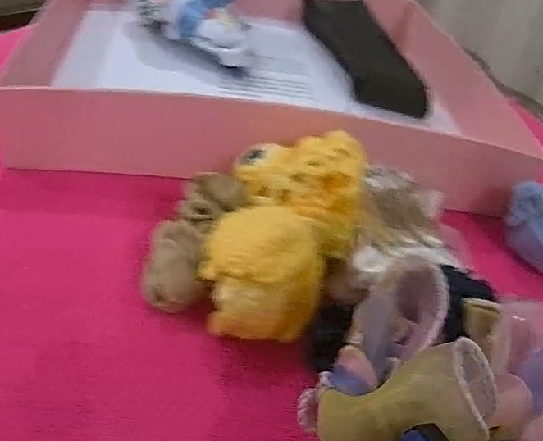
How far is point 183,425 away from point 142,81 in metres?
0.24

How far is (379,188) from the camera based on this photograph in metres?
0.24

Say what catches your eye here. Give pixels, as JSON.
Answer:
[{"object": "pink box", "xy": [253, 137]}]

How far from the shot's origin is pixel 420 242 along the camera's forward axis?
22.2 centimetres

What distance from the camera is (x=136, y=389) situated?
182mm

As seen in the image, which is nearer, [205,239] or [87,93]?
[205,239]

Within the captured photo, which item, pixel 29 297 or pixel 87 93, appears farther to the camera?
pixel 87 93

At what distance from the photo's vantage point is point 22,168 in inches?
10.03

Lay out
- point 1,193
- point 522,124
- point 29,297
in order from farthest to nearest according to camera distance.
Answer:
point 522,124
point 1,193
point 29,297

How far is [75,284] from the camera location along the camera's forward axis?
21.0 cm

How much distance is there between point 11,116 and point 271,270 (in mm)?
159

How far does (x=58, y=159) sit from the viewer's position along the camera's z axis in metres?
0.26

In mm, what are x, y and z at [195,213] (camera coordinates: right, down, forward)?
(-31, -3, 213)

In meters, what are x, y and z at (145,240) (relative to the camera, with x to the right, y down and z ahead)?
(-0.059, 0.009, 0.237)

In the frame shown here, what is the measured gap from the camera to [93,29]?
38.3cm

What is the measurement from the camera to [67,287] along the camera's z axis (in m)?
0.21

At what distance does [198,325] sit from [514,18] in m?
1.32

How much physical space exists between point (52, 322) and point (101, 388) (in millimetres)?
37
